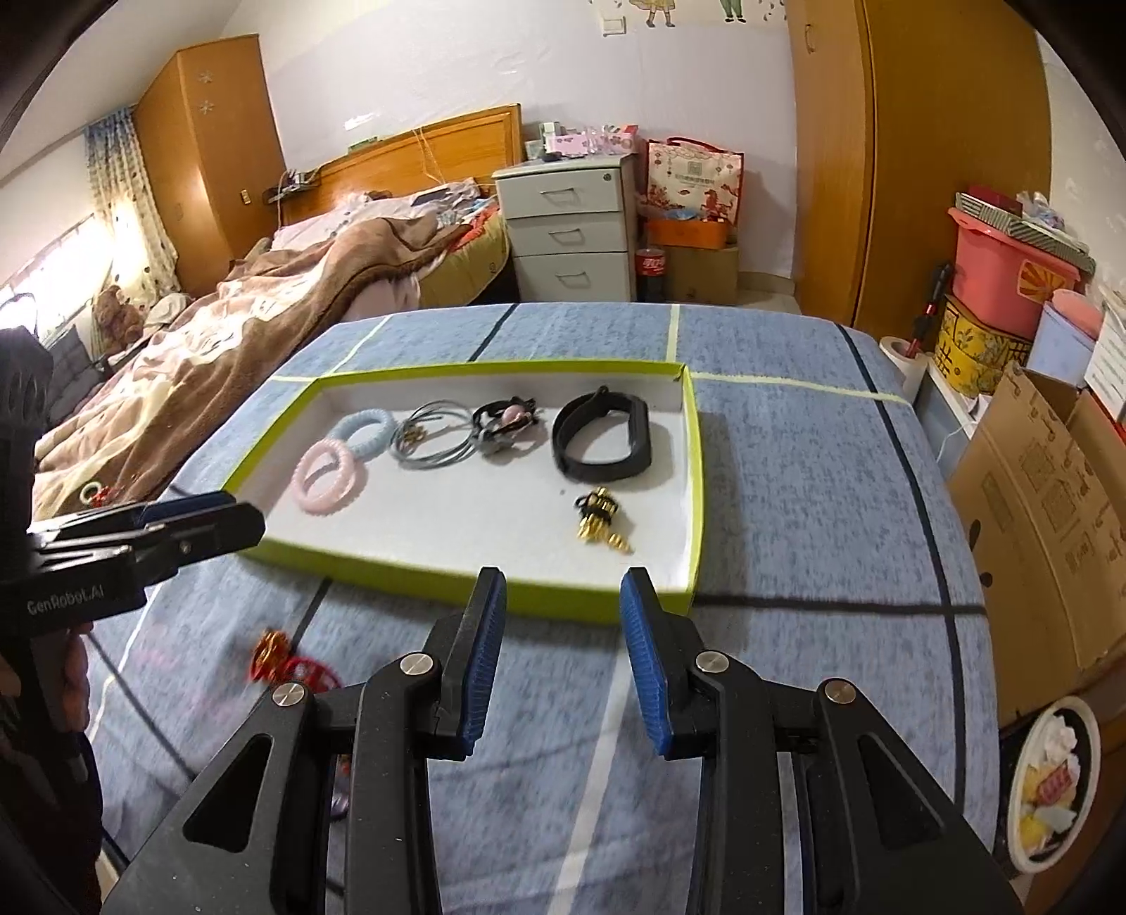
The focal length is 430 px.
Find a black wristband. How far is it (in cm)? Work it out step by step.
Position in the image: (599, 465)
Edge pixels: (551, 439), (649, 431)
Size in the image = √((649 - 551)² + (439 - 431)²) = 98 px
Physical size ≈ 5.2 cm
Depth = focal length · physical size / size in the image = 430 · 5.2 / 98 = 22.8 cm
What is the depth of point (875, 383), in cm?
25.4
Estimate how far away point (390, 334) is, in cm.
40.7
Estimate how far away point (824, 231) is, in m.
0.922
